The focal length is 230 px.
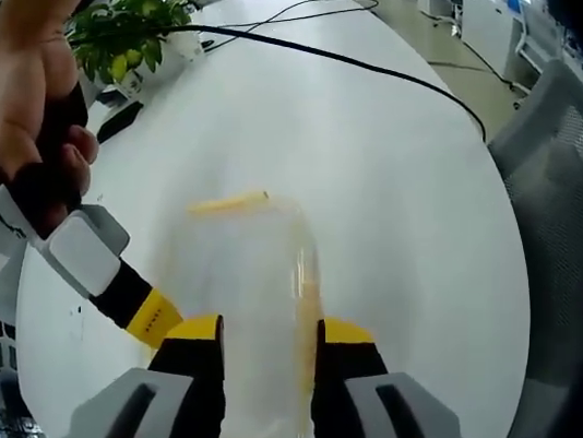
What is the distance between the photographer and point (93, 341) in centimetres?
20.0

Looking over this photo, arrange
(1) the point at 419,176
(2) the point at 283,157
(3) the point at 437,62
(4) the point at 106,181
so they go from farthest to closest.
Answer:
1. (3) the point at 437,62
2. (4) the point at 106,181
3. (2) the point at 283,157
4. (1) the point at 419,176

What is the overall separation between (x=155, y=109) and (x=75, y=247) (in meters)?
0.462

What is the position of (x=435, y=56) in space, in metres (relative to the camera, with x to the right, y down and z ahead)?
(1.345, -1.429, 1.380)

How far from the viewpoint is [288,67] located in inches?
12.97

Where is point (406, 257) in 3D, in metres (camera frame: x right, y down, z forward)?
(0.097, 0.032, 0.176)

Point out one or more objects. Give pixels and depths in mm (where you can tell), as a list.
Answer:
- white table (393, 163): 213 mm
- grey chair (562, 151)
- clear plastic container (251, 272)
- black cable (360, 63)
- potted green plant (131, 25)

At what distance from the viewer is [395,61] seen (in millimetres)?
285

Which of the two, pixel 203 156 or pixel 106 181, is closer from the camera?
pixel 203 156

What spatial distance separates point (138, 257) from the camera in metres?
0.237

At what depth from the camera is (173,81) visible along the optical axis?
0.435 meters

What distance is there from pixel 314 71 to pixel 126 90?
0.504m

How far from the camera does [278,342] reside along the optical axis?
0.558 feet

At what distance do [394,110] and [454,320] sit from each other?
0.236 meters

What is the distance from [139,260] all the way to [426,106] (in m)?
0.411

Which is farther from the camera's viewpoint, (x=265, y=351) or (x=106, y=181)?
(x=106, y=181)

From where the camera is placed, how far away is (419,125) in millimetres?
225

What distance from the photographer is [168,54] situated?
0.375 metres
